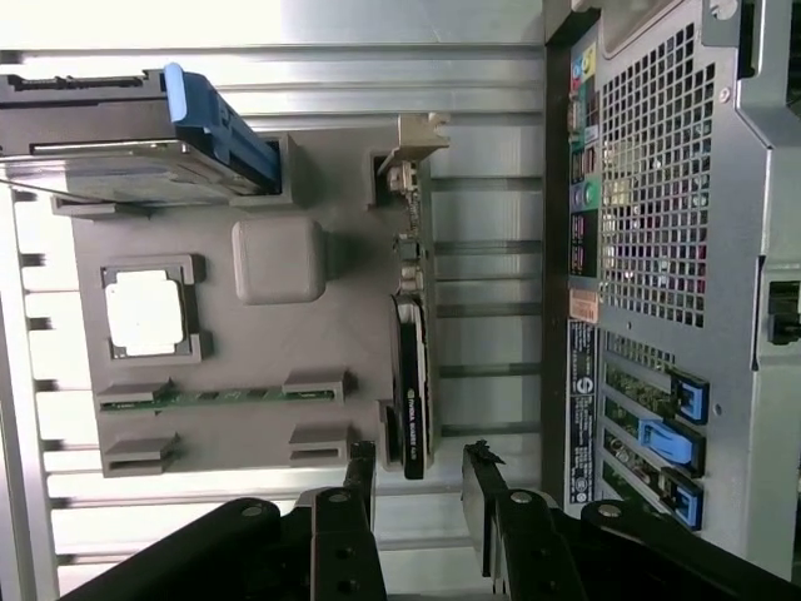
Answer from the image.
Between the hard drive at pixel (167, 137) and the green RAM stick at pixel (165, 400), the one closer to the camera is the hard drive.
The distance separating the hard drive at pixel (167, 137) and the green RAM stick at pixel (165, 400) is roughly 190mm.
